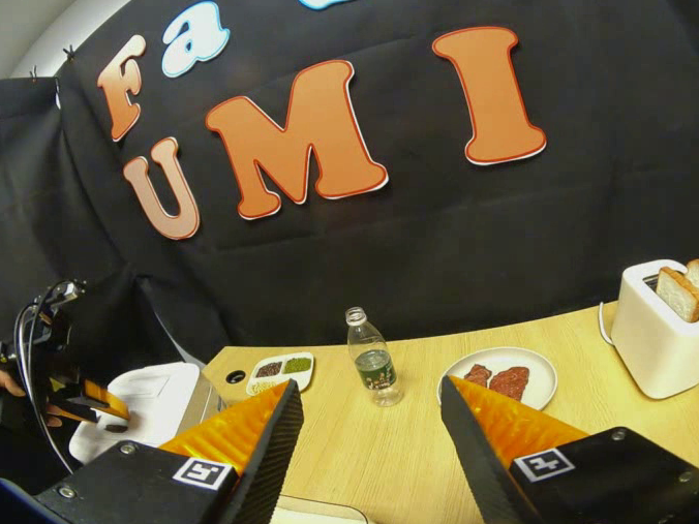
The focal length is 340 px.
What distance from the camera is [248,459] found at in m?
0.087

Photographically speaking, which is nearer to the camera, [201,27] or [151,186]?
[201,27]

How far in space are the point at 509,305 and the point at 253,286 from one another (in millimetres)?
617

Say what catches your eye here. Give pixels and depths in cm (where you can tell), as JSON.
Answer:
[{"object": "cooker", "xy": [143, 410]}, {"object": "bottle", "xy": [375, 359], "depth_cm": 48.9}, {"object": "toaster", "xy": [666, 333]}, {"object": "small dish", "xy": [282, 369], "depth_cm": 72.1}, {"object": "plate", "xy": [542, 382], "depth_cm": 43.1}]

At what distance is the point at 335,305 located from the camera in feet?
2.577

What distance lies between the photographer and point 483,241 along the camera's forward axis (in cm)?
61.2

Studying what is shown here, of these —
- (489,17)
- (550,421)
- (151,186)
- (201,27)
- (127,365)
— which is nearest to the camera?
(550,421)

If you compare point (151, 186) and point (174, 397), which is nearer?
point (174, 397)

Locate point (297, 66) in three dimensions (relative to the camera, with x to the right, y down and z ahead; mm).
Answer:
(-108, -433, 543)

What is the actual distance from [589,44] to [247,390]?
108.2cm

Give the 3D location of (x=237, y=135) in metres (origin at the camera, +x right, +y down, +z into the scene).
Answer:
(-0.247, -0.305, 0.642)

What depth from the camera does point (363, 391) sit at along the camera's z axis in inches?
23.30

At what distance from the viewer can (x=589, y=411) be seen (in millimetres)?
338

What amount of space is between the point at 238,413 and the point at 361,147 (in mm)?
575

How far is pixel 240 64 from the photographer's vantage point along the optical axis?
565 mm

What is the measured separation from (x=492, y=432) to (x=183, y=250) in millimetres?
926

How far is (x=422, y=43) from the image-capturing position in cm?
47.1

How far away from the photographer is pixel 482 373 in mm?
502
